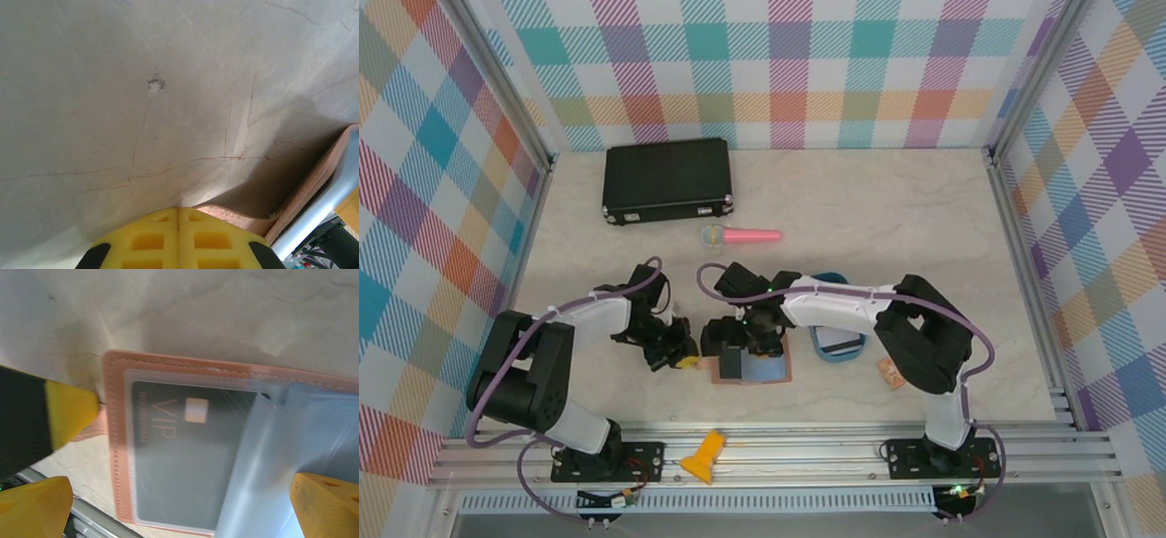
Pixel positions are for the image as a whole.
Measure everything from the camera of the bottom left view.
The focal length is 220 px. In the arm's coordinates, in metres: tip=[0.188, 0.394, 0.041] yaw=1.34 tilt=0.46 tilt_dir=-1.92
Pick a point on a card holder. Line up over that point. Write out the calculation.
Card holder: pixel (117, 454)
Going straight down, the gripper lands at: (193, 468)
Error right in the image ~ -0.036 m
Error up in the image ~ 0.003 m
Image right, in the arm's axes = (cos(yaw), sin(yaw)) = (cos(1.34), sin(1.34)) = (0.229, 0.973)
Image up, in the arm's axes = (-sin(yaw), cos(yaw)) = (-0.973, 0.229)
Move = error right * image right + error up * image up = -0.036 * (0.229, 0.973) + 0.003 * (-0.973, 0.229) = (-0.011, -0.034) m
New position = tip + move = (0.188, 0.394) + (-0.011, -0.034) = (0.177, 0.360) m
Length of the move = sqrt((-0.011)**2 + (-0.034)**2) = 0.036 m
Lined up before moving (within 0.02 m)? 0.036 >= 0.02, so no
